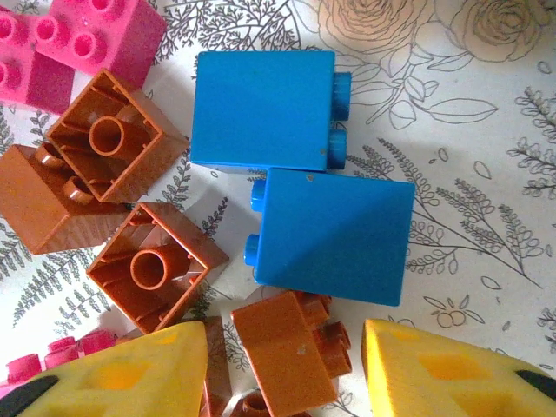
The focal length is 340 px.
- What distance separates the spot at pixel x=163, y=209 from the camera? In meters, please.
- 0.114 meters
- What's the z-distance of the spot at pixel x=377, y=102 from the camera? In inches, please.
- 4.6 inches
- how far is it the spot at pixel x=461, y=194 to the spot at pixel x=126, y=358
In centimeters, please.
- 10.7 centimeters
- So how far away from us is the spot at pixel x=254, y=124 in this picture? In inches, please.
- 3.6 inches
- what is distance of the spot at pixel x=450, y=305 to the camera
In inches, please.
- 4.4 inches
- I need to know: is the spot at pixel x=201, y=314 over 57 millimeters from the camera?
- yes
